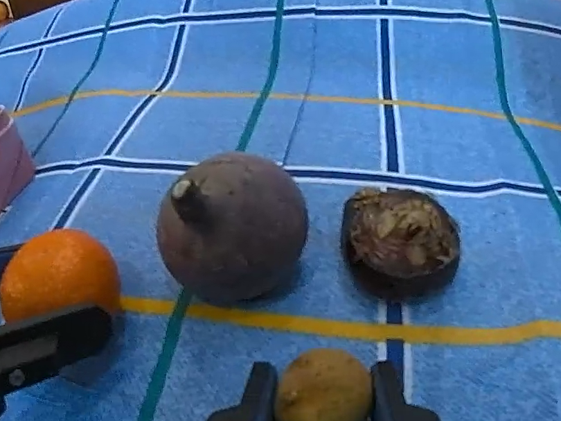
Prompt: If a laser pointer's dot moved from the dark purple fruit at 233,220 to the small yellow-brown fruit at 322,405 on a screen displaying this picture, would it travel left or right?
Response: Right

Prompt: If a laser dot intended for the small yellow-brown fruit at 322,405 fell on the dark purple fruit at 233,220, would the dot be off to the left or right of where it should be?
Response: Left

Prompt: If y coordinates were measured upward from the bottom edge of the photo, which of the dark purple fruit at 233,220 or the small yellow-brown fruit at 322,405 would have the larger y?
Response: The dark purple fruit

